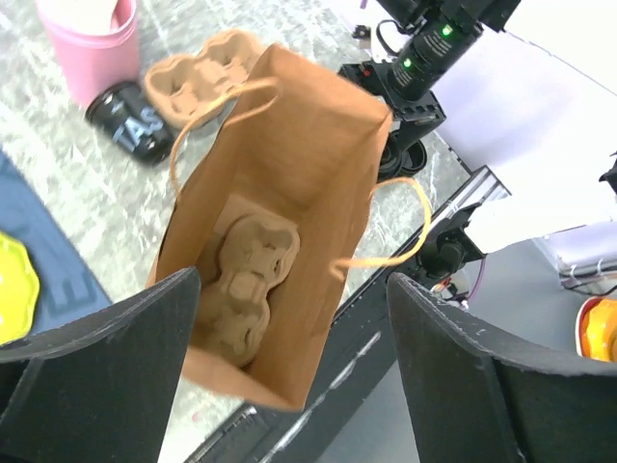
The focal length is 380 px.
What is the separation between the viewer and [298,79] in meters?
0.344

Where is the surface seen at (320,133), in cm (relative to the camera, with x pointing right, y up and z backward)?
(1.4, 10.5, -39.4)

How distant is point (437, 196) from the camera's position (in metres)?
0.753

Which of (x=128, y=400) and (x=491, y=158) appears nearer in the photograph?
(x=128, y=400)

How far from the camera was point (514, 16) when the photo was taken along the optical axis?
1.113ft

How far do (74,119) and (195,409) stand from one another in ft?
1.465

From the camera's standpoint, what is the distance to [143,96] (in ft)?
1.726

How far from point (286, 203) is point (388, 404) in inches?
13.72

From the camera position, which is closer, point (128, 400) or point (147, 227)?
point (128, 400)

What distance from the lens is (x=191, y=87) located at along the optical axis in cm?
60.2

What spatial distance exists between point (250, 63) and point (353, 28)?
30.6cm

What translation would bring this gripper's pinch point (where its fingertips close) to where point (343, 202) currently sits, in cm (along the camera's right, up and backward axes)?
(4.2, 5.0, -23.0)

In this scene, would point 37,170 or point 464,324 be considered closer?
point 464,324

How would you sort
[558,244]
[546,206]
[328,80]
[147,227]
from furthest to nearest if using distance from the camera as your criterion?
[558,244]
[147,227]
[546,206]
[328,80]

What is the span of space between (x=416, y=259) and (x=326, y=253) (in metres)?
0.365

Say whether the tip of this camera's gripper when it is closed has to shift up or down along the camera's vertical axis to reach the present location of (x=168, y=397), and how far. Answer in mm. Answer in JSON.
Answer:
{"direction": "down", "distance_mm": 34}

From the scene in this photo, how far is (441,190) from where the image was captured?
761mm

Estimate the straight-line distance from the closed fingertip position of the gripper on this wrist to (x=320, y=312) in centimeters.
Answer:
14.4

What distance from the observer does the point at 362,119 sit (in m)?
0.354

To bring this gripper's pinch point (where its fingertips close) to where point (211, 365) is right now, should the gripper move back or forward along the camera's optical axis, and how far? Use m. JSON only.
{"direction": "forward", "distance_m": 0.105}

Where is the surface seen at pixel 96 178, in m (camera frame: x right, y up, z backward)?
(-0.300, 0.078, -0.534)

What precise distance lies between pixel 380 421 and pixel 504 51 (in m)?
0.661

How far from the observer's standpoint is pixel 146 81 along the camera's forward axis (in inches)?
21.22

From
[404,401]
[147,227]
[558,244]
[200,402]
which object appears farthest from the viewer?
[558,244]

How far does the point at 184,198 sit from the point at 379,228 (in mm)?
466

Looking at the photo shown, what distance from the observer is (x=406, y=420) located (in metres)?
0.583

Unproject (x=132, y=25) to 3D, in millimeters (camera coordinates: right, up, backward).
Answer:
(-220, 262, -469)
